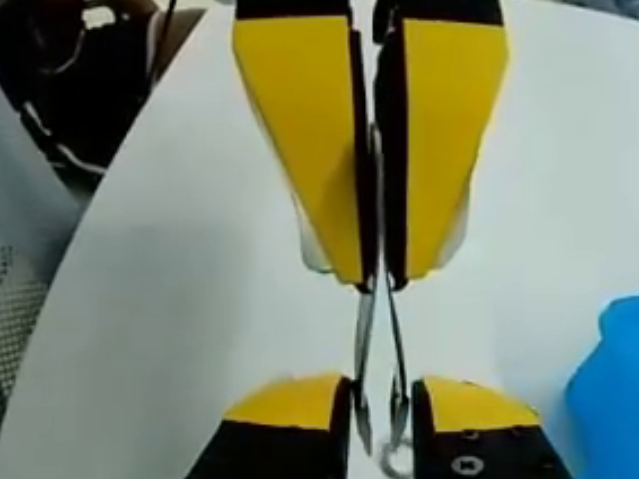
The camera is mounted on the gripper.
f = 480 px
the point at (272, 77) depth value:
7.9 centimeters
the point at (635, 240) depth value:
24.2 centimeters
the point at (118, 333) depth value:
19.3 centimeters
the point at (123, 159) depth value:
27.4 centimeters
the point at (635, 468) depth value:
12.0 centimeters
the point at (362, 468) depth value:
16.0 centimeters
